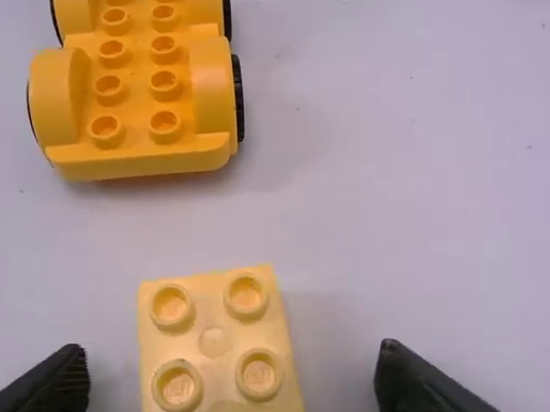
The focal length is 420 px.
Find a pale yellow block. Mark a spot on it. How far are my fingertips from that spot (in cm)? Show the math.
Where the fingertips would meet: pixel (231, 365), depth ~ 9.5 cm
Pale yellow block: pixel (217, 409), depth ~ 8.2 cm
Forward = object depth - fingertip depth = 8.2 - 9.5 = -1.3 cm
Right of the fingertips ~ -0.3 cm
Down from the fingertips ~ 0.4 cm
Total distance = sqrt(forward**2 + right**2 + down**2) = sqrt((-1.3)**2 + (-0.3)**2 + 0.4**2) = 1.4 cm
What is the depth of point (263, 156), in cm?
13.9
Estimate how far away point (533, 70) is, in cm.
15.7
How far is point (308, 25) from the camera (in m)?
0.173
